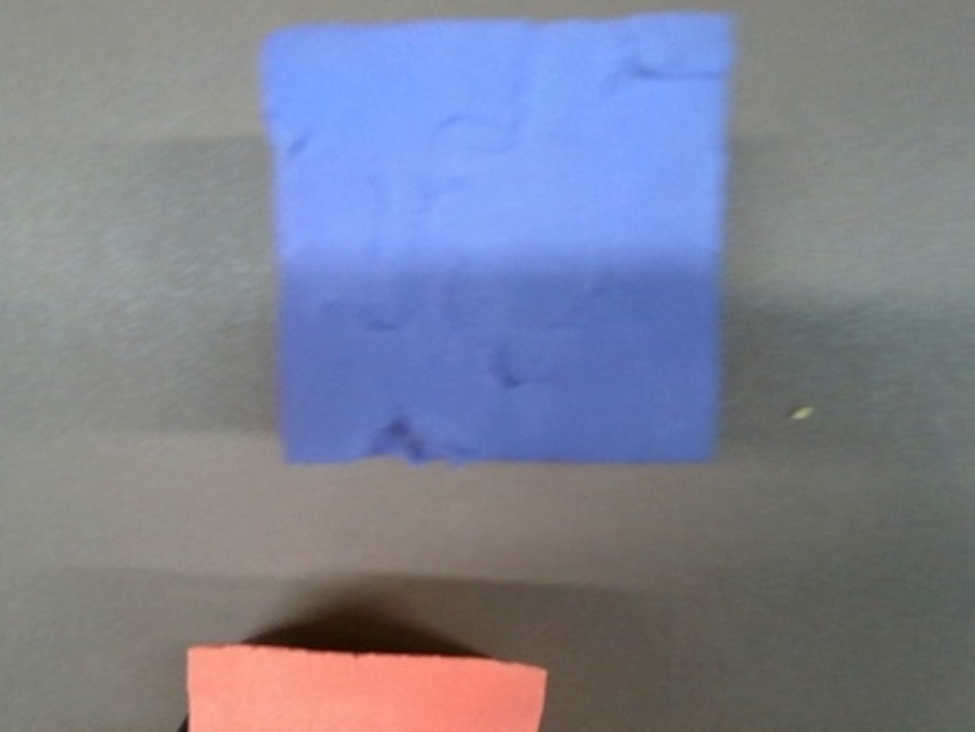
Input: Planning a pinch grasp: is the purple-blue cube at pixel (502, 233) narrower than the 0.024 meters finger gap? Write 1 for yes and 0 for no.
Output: 0
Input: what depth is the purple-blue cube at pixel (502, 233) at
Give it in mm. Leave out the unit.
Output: 109
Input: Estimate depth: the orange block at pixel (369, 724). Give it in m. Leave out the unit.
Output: 0.131
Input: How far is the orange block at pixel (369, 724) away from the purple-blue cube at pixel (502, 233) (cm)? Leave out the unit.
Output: 7.9
